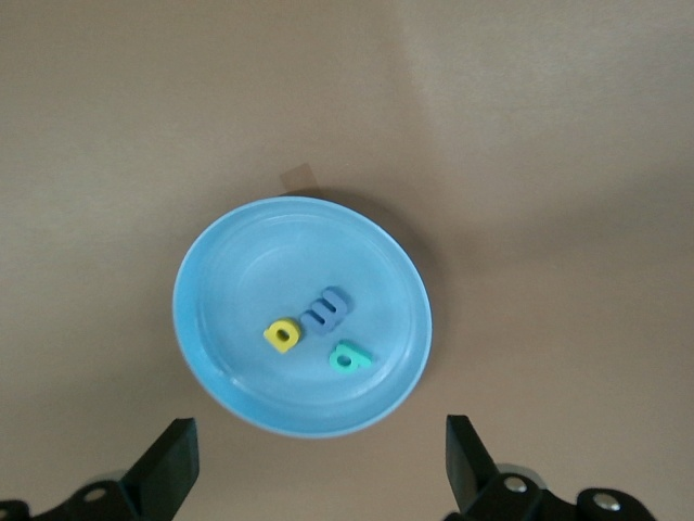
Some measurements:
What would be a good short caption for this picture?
Three toy letters on a blue plate
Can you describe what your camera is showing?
A light blue plate holding three small colourful letter-shaped pieces sits on a plain tan surface, with two black gripper fingers at the bottom of the view.
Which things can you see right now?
I see a blue plate, yellow, purple-blue and teal letter shapes, a piece of tape and two black gripper fingers.
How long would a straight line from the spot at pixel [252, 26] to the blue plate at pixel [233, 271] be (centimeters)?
17.3 centimetres.
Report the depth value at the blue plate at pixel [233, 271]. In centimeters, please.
32.6 centimetres.
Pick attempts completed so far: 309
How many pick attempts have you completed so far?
309 pick attempts
